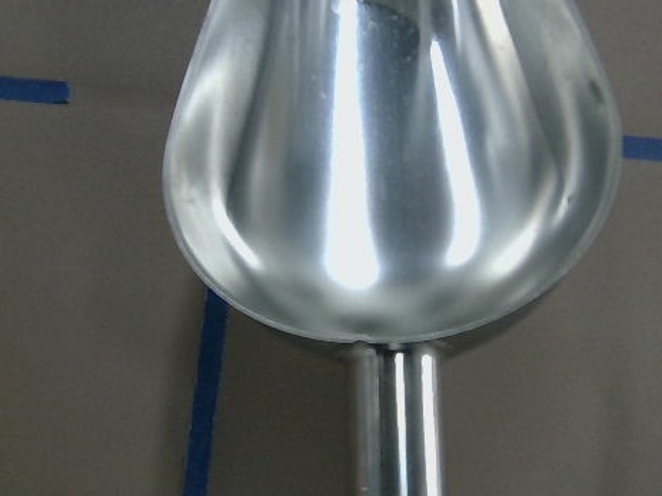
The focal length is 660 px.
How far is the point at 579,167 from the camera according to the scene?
0.487ft

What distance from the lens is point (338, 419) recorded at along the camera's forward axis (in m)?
0.267

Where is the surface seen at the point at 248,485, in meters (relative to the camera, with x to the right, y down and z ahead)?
(-0.033, 0.095, 0.263)

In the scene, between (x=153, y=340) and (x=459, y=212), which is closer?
(x=459, y=212)

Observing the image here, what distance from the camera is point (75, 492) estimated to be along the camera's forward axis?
0.858ft

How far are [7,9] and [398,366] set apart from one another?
0.245 metres

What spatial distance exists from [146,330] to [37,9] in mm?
144

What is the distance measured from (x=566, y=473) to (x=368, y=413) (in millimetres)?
173

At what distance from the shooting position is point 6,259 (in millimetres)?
270

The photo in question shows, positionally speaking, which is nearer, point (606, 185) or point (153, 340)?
point (606, 185)

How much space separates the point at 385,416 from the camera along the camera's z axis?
128mm

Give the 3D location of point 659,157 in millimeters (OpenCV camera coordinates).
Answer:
(140, -38, 281)

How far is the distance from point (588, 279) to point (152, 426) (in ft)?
0.619

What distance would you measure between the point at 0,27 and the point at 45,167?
0.208 feet

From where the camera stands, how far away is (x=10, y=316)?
10.55 inches

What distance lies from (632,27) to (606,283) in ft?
0.366

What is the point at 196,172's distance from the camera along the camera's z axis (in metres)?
0.151

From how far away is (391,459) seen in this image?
0.124 m

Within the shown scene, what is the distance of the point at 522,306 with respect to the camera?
13.8cm

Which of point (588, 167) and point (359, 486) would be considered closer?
point (359, 486)

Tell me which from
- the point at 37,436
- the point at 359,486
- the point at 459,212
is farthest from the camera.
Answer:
the point at 37,436

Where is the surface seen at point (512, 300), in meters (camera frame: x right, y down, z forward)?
(0.038, 0.011, 0.138)

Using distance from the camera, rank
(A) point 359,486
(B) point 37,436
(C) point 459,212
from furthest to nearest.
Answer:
1. (B) point 37,436
2. (C) point 459,212
3. (A) point 359,486
